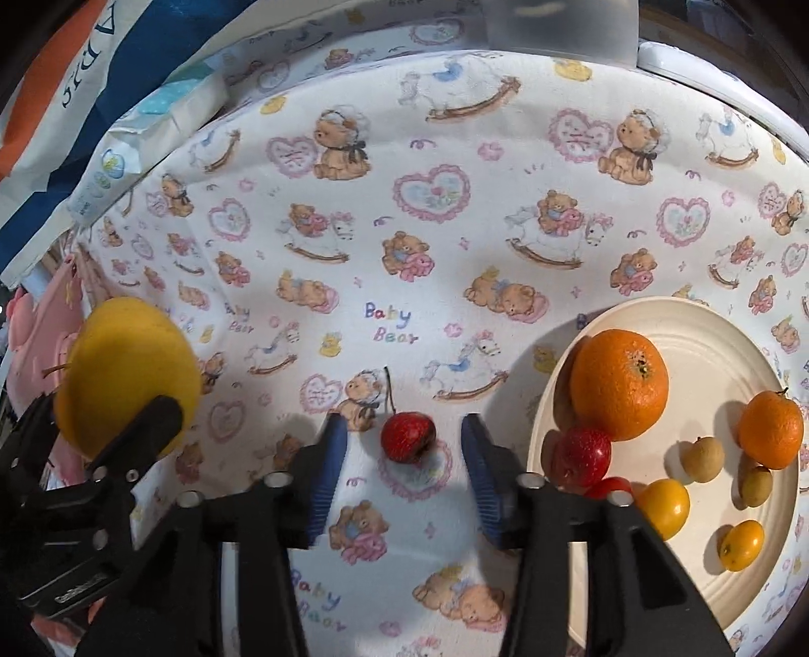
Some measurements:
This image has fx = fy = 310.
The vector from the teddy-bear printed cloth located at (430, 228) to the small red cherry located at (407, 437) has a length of 4.0in.
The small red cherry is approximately 1.0in in width.
